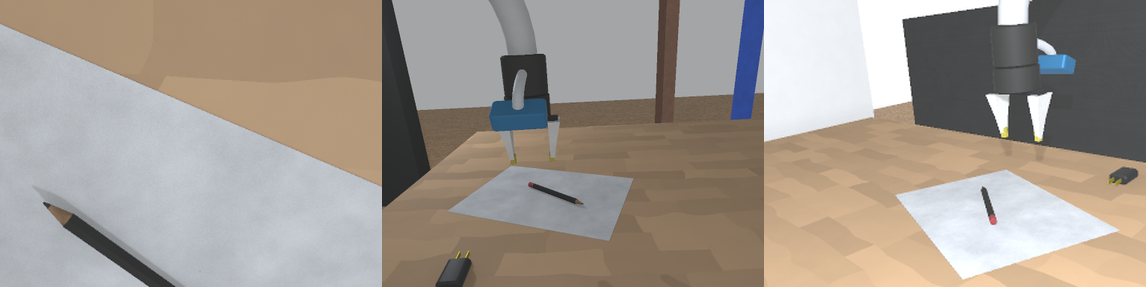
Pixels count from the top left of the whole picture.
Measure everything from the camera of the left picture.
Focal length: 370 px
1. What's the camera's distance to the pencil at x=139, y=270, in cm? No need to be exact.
approximately 21 cm
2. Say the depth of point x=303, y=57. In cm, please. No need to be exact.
approximately 18 cm
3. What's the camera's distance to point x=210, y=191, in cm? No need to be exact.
approximately 21 cm
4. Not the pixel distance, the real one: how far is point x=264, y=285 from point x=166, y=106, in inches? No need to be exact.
approximately 5 in
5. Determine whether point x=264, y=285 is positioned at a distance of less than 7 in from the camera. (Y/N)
N
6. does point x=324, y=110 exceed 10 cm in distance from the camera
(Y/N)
Y
